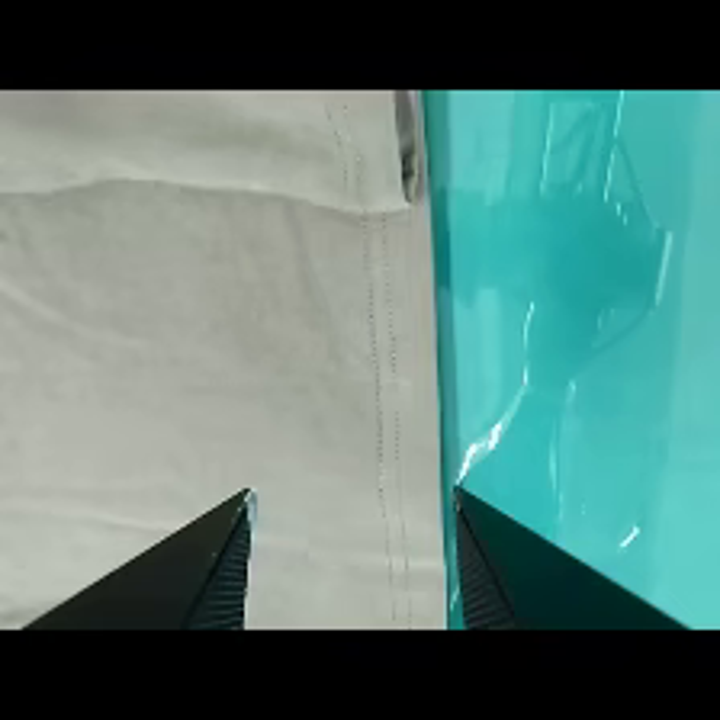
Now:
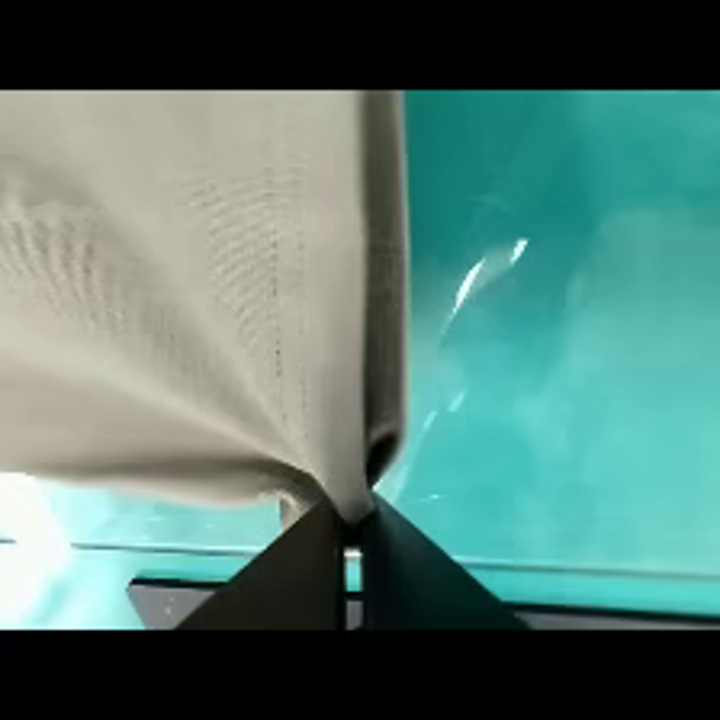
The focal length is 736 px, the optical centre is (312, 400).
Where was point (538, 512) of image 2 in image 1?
out of view
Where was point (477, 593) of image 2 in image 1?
on the gripper
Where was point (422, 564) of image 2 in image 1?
on the gripper
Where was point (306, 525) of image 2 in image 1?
on the gripper
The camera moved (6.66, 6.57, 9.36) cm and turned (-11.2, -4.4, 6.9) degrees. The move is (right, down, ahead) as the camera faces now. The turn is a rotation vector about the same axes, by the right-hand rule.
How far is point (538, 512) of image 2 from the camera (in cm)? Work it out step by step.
Match in image 1: out of view, so can't triangulate
Depth ≈ 26.6 cm
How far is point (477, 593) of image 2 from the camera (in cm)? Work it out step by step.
Match in image 1: it moves with the camera, so can't triangulate
Depth ≈ 11.7 cm
